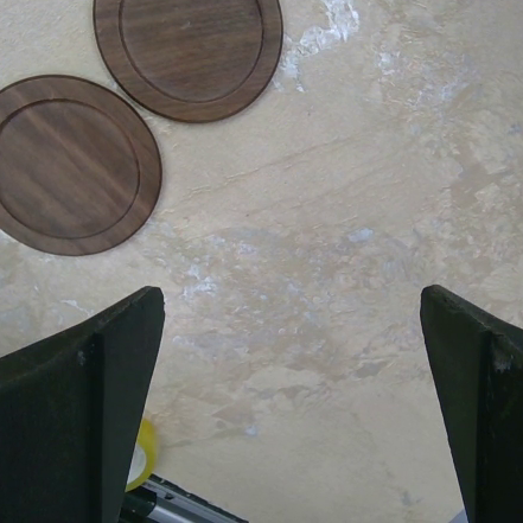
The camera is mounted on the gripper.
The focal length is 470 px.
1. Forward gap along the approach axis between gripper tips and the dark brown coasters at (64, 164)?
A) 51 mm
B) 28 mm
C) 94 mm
C
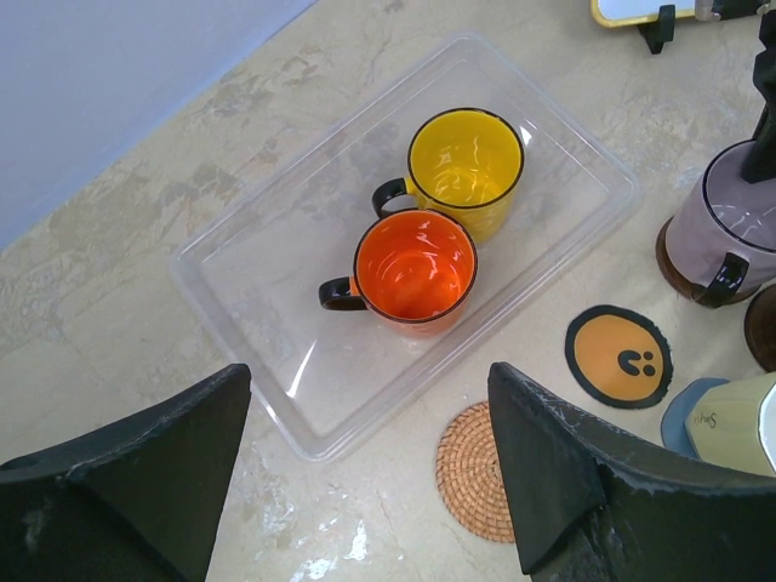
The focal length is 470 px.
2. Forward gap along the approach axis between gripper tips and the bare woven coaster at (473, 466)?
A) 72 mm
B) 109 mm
A
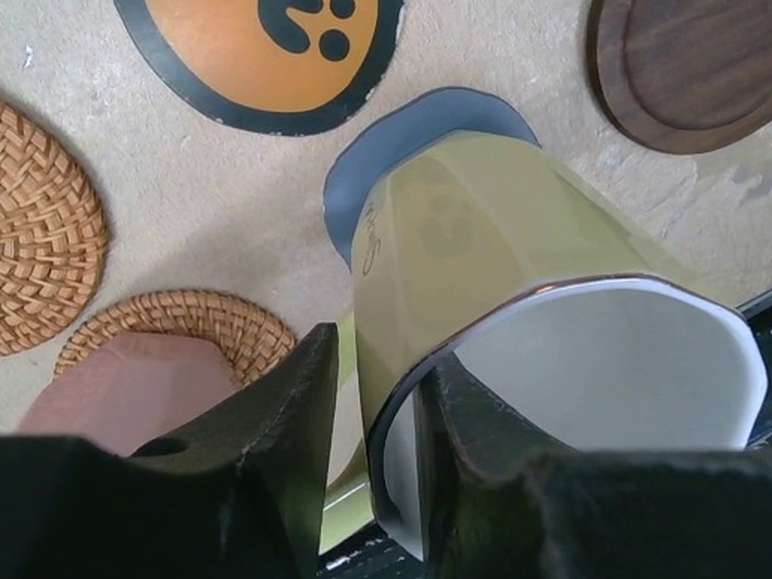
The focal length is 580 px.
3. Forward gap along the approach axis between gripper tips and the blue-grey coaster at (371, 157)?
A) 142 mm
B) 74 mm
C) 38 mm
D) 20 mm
B
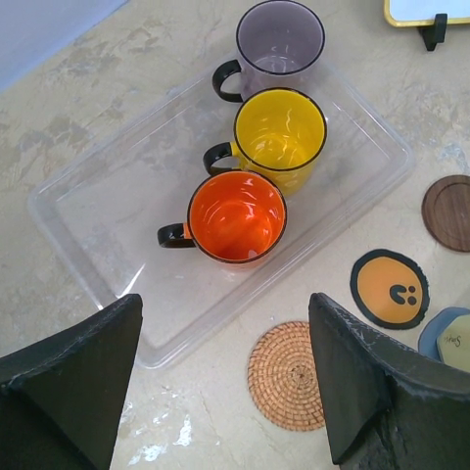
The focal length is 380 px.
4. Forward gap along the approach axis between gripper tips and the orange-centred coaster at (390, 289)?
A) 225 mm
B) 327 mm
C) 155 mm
C
